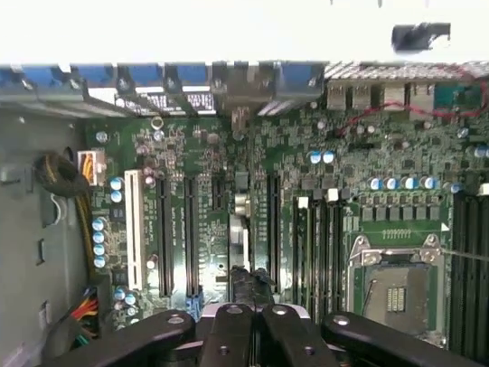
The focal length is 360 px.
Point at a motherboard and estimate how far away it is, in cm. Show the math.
Position in the image: (335, 193)
Edges: (93, 214), (456, 214)
Size in the image = 456 − 93 = 363 px
Real size ≈ 27.6 cm
Distance from the camera = focal length × real size ÷ size in the image = 360 × 27.6 ÷ 363 = 27.4 cm
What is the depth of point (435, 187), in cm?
26.8
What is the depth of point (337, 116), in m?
0.263
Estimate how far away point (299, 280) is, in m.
0.271
